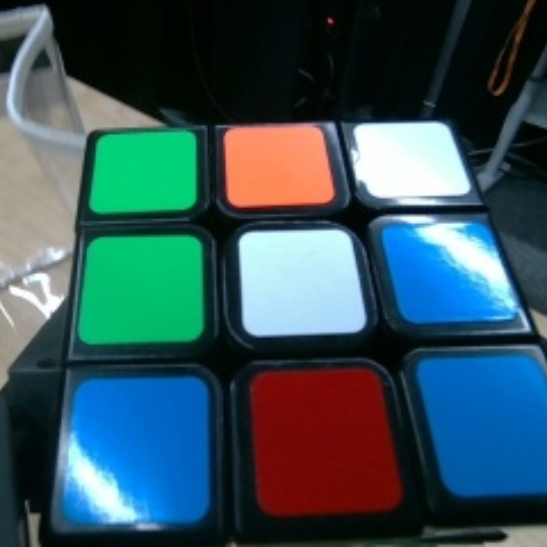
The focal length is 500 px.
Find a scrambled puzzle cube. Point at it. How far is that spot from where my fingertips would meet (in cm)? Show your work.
Where the fingertips would meet: at (266, 302), depth ≈ 11.2 cm
Scrambled puzzle cube: at (304, 331), depth ≈ 6.9 cm
Forward = object depth - fingertip depth = 6.9 - 11.2 = -4.3 cm
Right of the fingertips ≈ 0.2 cm
Down from the fingertips ≈ 0.1 cm
Distance = √(forward² + right² + down²) = √((-4.3)² + 0.2² + 0.1²) = 4.3 cm
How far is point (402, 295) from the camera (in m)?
0.072
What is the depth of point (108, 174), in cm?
8.5
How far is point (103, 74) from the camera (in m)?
1.666
